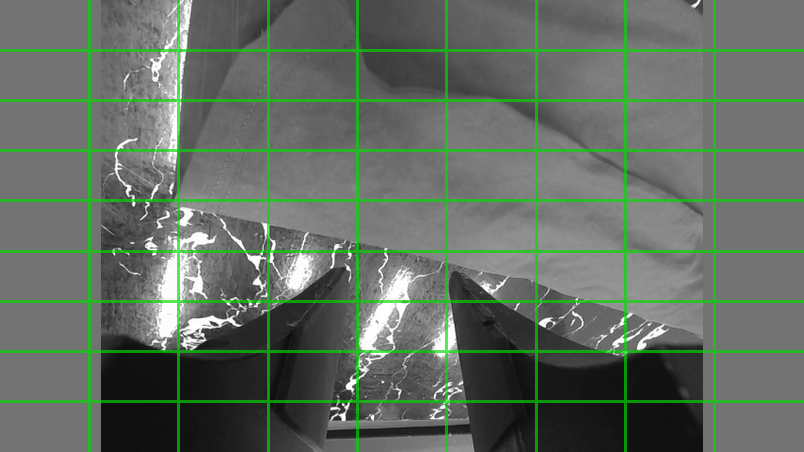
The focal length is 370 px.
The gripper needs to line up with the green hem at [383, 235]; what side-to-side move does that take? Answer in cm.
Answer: 1.0 cm to the left.
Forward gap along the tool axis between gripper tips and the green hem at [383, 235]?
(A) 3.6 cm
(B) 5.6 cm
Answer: B
